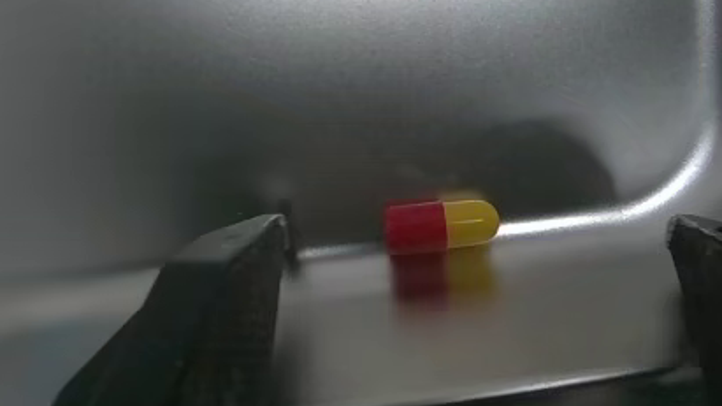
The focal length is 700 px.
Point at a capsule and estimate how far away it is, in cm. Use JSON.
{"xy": [415, 227], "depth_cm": 11.2}
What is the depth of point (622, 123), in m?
0.115
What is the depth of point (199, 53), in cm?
10.8
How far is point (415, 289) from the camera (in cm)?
10.9
